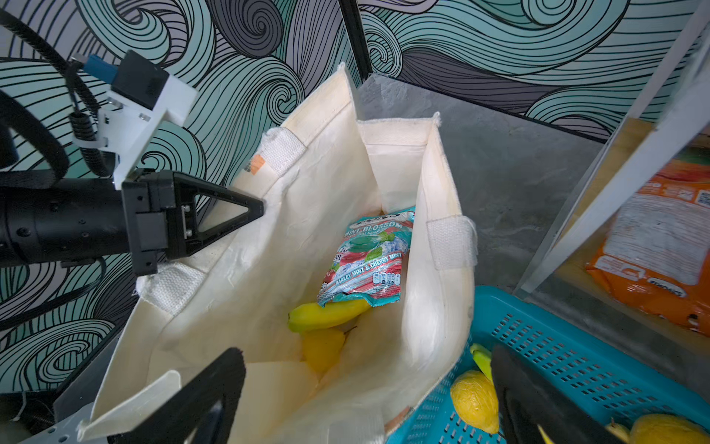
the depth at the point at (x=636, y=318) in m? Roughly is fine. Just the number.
0.21
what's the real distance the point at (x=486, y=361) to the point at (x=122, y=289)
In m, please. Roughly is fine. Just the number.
0.70
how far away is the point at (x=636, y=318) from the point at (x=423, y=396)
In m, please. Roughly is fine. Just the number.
0.20
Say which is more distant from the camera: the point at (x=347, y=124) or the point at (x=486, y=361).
point at (x=486, y=361)
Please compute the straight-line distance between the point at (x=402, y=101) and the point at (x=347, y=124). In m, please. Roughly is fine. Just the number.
0.43
